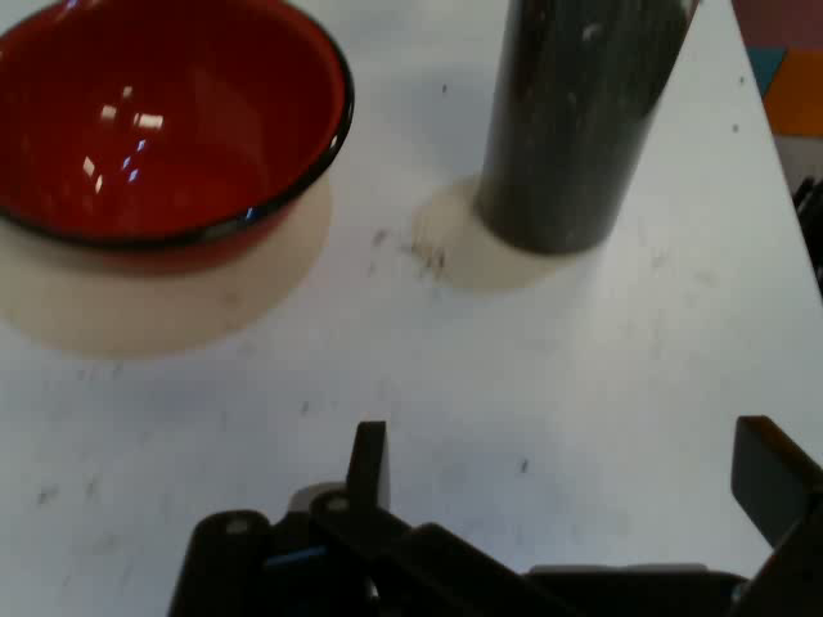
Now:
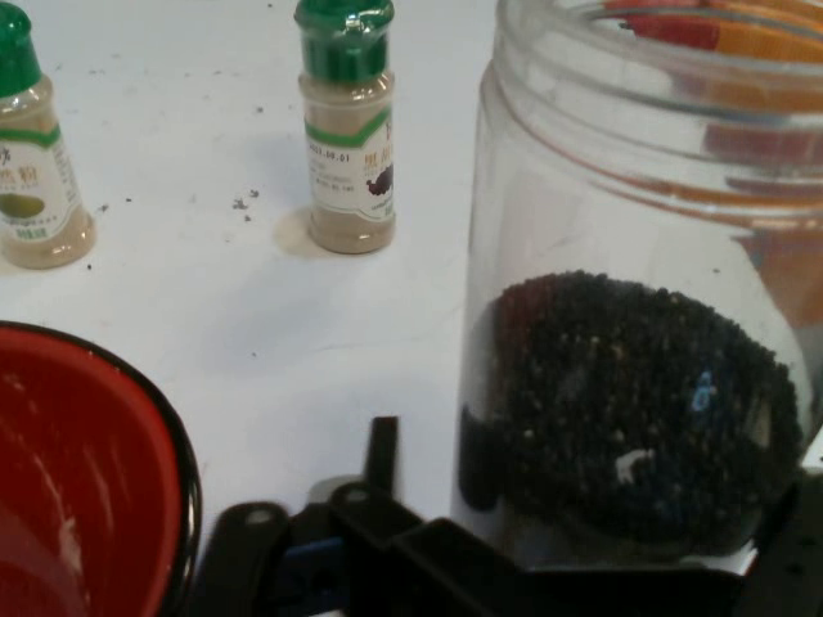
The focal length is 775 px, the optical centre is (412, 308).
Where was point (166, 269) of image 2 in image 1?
out of view
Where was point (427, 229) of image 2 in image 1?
out of view
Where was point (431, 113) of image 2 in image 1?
out of view
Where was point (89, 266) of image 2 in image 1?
out of view
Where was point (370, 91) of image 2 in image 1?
out of view
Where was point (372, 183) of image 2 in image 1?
out of view
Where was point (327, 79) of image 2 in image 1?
out of view
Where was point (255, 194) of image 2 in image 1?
out of view
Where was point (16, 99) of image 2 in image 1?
out of view
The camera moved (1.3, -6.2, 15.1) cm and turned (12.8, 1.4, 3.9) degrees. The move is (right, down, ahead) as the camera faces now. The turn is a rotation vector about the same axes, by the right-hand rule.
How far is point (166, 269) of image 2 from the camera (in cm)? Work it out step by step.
Match in image 1: out of view, so can't triangulate
Estimated depth ≈ 33.9 cm
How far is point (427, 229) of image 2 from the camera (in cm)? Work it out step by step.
Match in image 1: out of view, so can't triangulate
Estimated depth ≈ 36.1 cm
